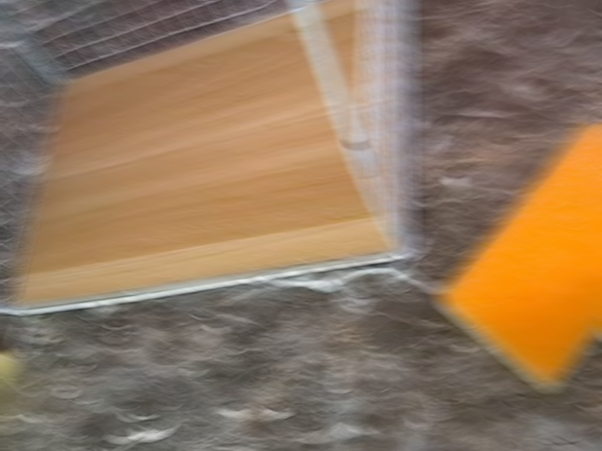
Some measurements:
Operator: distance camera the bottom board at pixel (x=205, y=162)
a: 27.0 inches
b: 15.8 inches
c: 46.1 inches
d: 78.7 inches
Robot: b
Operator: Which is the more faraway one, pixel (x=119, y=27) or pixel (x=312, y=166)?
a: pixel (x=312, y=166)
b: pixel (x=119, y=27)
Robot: b
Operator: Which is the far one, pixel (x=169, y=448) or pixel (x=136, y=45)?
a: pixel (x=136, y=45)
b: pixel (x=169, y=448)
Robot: a
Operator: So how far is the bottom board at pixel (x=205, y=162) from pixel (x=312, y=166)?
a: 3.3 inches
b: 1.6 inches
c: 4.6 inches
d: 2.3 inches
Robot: a
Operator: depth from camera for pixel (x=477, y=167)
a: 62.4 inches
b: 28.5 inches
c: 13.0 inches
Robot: c
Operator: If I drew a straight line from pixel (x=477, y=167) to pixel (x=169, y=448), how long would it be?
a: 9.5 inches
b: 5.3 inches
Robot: a
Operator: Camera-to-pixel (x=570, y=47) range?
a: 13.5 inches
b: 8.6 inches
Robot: a
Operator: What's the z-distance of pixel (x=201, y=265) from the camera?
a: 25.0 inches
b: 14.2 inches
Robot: b
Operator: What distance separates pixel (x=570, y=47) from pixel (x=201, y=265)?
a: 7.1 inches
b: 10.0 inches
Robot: b
